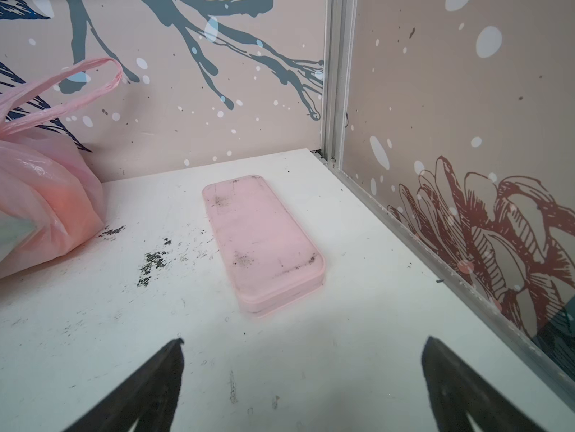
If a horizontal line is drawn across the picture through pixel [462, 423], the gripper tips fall above it.
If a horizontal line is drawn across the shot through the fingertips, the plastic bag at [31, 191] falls above it.
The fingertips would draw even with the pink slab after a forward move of 12.7 cm.
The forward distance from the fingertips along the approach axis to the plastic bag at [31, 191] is 15.6 cm.
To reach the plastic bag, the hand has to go left.
